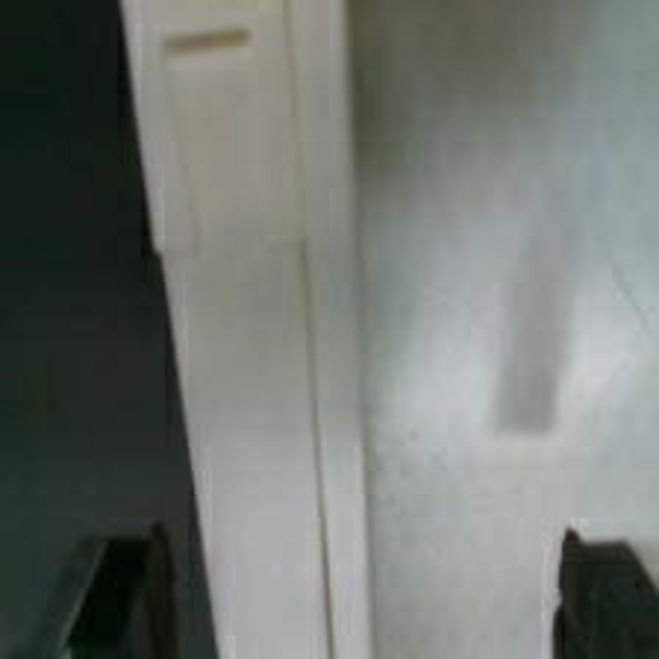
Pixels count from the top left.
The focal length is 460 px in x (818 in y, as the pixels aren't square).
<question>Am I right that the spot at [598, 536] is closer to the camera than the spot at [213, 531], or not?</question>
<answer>No</answer>
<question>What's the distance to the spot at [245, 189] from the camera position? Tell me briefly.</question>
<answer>Roughly 65 mm from the viewpoint.</answer>
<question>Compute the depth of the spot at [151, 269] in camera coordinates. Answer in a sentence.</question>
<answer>Its depth is about 98 mm.</answer>
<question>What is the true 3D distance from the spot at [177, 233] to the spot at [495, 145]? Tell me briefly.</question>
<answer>Looks like 57 mm.</answer>
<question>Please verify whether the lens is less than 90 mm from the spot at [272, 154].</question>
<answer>Yes</answer>
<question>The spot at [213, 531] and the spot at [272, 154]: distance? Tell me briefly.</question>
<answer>Just about 39 mm.</answer>
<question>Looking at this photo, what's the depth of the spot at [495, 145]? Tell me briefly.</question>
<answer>Close to 86 mm.</answer>
